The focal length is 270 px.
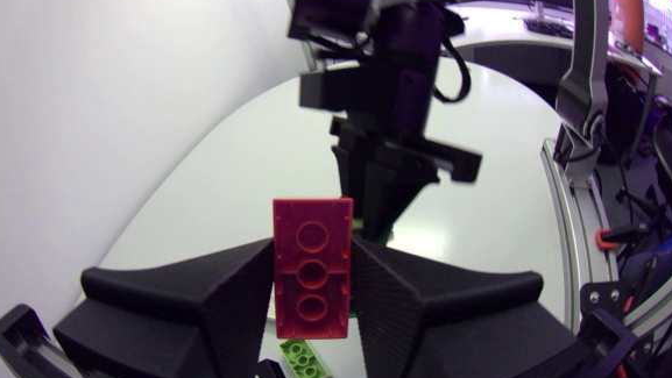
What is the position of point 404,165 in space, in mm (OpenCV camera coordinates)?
(43, -14, 162)

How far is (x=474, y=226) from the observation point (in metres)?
0.331

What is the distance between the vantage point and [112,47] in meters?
0.401

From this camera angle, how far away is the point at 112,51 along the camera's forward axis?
1.330 ft

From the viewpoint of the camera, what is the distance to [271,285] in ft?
0.329

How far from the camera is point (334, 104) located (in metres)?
0.155

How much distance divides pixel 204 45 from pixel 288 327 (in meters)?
0.871

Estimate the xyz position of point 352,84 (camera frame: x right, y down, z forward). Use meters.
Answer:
(0.011, -0.065, 0.156)

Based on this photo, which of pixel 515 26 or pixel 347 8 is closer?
pixel 347 8

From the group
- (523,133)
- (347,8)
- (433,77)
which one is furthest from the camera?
(523,133)

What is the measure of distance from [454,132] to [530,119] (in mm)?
200

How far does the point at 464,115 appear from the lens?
0.508 metres

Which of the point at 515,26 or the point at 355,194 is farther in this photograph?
the point at 515,26

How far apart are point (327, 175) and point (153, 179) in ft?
1.628

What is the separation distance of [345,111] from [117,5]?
719 millimetres

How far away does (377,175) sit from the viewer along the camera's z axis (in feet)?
0.581

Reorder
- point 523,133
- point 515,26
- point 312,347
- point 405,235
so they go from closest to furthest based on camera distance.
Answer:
1. point 312,347
2. point 405,235
3. point 523,133
4. point 515,26

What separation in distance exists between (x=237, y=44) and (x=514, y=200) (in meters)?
0.958

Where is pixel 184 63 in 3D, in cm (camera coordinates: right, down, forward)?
(-44.6, -37.3, 62.9)

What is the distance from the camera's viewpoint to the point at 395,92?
0.170 meters

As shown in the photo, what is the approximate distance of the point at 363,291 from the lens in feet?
0.278

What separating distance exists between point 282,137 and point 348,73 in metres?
0.477
